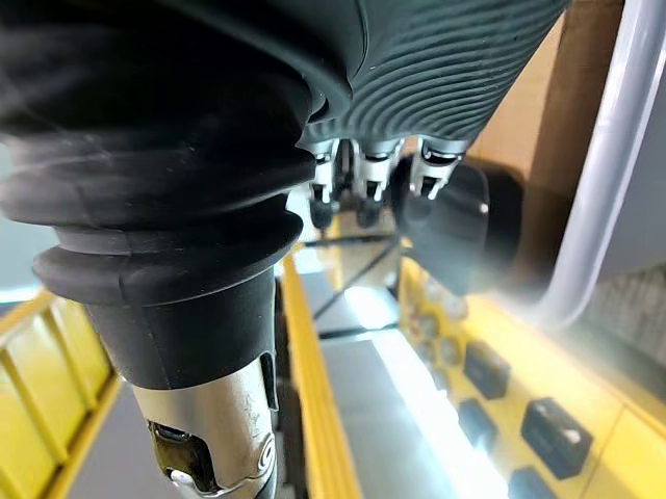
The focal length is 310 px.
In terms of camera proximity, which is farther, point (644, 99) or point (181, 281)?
point (644, 99)

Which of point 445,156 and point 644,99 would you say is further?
point 644,99

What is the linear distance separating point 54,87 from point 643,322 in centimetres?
87.3

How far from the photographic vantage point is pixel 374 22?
0.057m

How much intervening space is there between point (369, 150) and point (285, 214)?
68mm

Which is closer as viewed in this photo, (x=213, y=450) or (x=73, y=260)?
(x=73, y=260)

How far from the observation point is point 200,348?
0.240ft

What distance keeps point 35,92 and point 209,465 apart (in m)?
0.091

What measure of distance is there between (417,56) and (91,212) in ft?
0.240

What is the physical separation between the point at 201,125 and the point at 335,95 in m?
0.031

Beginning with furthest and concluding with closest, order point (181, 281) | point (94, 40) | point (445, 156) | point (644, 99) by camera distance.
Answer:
point (644, 99), point (445, 156), point (181, 281), point (94, 40)

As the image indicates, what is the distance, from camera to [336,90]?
2.61 inches

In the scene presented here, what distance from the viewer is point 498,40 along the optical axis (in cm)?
7.2

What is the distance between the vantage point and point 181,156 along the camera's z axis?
0.172 feet

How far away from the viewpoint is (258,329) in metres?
0.082

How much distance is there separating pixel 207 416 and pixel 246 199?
60mm

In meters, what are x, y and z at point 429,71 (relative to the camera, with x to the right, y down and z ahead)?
(0.026, -0.046, 0.077)

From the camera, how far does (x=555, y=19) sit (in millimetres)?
72

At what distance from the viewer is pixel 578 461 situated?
21.90 inches

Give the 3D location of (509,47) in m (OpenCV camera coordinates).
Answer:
(0.044, -0.051, 0.075)

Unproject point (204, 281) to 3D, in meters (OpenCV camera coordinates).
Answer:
(-0.023, 0.004, 0.061)

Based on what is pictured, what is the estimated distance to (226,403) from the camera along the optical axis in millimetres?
86

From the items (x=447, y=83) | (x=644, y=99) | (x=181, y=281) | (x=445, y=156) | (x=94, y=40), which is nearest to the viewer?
(x=94, y=40)
